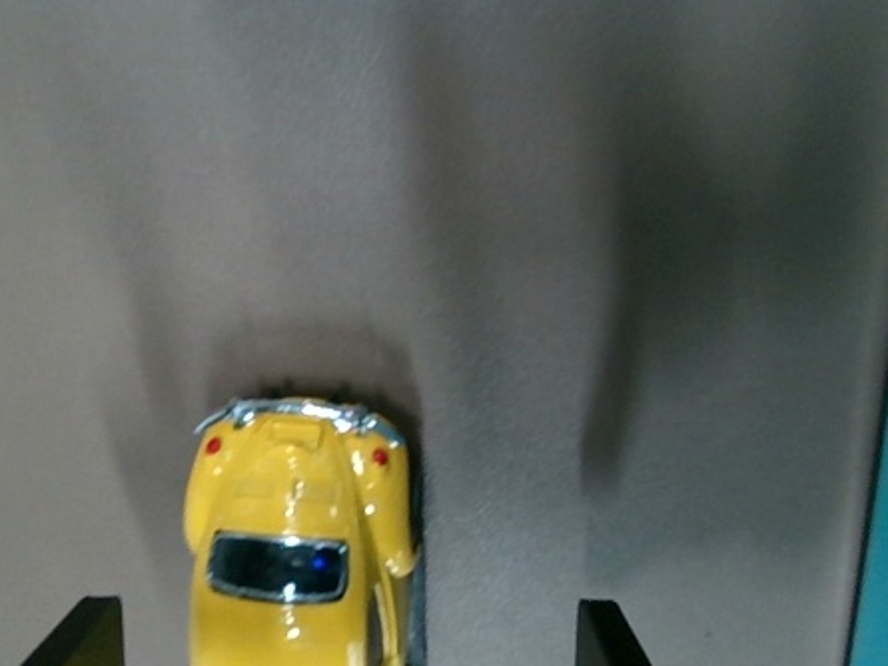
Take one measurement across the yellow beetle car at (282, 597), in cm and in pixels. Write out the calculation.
Real size ≈ 4.5 cm
Edges: (192, 600), (409, 593)
Apparent size = sqrt((409 - 192)^2 + (600 - 593)^2) = 217 px
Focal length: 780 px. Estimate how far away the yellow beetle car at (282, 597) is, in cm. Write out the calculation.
Distance = focal length * real size / apparent size = 780 * 4.5 / 217 = 16.2 cm
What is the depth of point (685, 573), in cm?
16.6
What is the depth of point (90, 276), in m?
0.15
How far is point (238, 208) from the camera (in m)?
0.14
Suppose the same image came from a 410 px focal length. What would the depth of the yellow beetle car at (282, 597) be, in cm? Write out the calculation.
Distance = focal length * real size / apparent size = 410 * 4.5 / 217 = 8.5 cm
